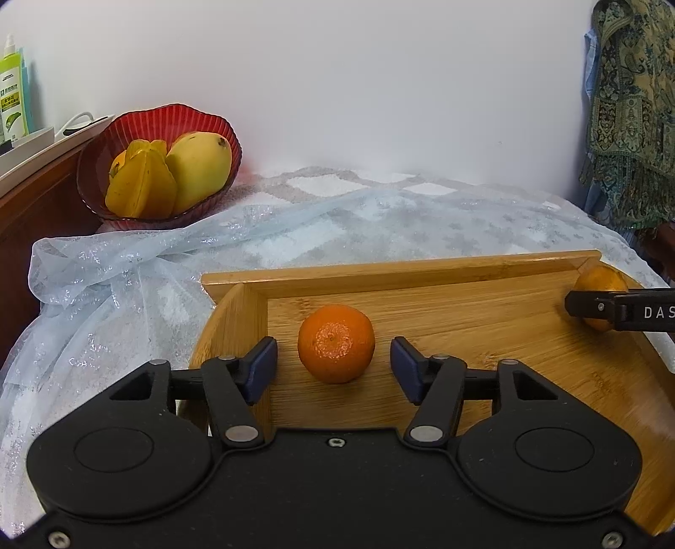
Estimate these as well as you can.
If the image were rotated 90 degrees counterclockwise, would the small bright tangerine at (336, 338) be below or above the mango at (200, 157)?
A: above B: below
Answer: A
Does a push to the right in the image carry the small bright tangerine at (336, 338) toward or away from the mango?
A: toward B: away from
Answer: B
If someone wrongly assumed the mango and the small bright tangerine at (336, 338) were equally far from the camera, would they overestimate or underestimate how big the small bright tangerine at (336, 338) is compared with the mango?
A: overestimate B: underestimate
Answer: A
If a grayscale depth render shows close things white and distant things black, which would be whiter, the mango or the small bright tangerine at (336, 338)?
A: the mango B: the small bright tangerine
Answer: B
